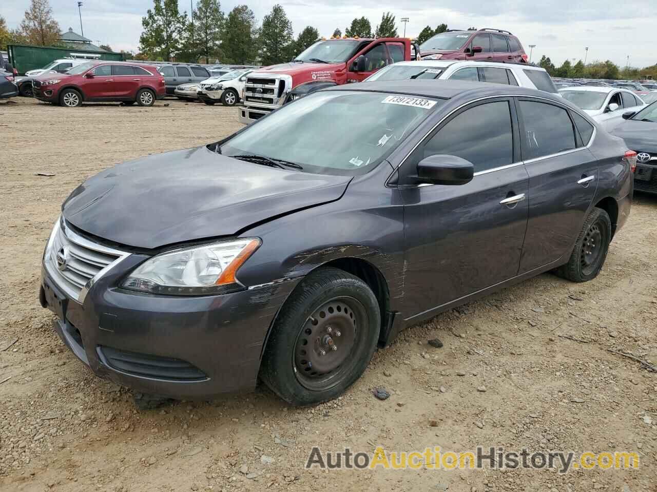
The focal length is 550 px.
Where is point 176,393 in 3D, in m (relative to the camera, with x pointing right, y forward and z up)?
(-0.68, 2.47, -0.66)

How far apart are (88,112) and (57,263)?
15.1 meters

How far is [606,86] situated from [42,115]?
47.6ft

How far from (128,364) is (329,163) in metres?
1.56

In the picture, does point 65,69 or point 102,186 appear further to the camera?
point 65,69

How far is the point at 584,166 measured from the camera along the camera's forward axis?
435cm

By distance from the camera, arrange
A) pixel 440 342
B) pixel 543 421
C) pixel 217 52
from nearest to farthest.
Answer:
pixel 543 421, pixel 440 342, pixel 217 52

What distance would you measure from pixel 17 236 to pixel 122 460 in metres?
3.59

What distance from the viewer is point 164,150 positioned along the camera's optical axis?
10.2 m

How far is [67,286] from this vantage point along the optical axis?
8.66 feet

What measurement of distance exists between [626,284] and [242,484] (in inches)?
158

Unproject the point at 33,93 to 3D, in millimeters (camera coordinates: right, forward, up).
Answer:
(-9579, 17922, 4977)

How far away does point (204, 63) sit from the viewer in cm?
6425

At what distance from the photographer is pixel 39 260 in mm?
4668

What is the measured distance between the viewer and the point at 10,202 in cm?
643

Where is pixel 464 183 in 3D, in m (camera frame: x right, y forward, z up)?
(0.75, 3.05, 0.35)

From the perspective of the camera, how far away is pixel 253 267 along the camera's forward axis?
2.46m

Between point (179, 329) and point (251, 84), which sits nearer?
point (179, 329)

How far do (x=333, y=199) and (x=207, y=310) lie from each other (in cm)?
90

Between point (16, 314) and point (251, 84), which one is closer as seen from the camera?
point (16, 314)

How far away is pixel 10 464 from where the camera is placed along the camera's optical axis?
2.45 m

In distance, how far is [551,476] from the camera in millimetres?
2582

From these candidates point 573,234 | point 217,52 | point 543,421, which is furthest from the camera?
point 217,52
